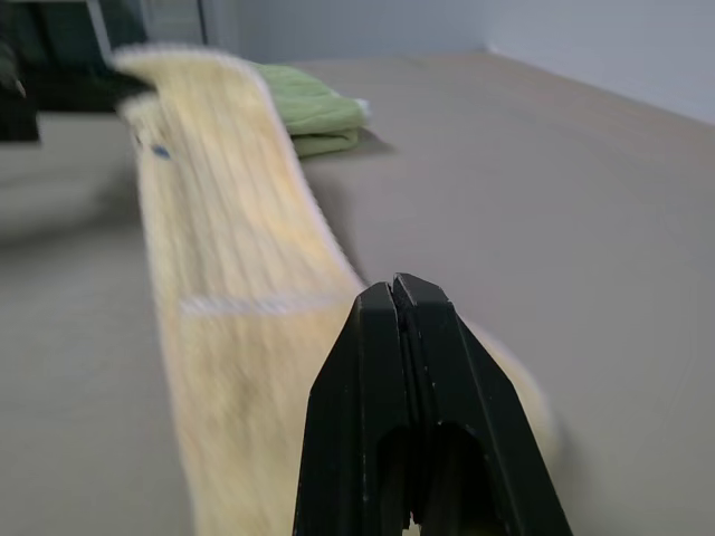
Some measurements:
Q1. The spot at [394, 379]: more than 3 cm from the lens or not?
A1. yes

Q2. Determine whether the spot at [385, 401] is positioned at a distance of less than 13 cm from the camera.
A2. yes

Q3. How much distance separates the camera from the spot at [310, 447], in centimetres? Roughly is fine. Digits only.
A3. 6

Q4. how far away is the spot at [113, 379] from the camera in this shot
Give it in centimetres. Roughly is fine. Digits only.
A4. 20

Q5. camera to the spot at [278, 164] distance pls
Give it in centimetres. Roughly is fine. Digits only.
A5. 30

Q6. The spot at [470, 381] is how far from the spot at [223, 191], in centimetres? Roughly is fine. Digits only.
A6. 24

